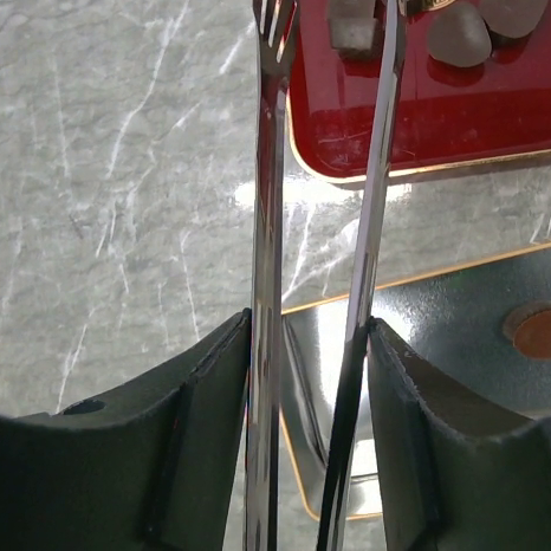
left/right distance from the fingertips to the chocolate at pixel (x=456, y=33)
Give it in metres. 0.070 m to the right
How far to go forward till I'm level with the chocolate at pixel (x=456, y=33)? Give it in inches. around 6.4 in
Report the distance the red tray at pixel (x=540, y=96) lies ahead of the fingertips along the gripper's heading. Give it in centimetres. around 15.0 cm
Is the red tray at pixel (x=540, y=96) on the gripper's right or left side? right
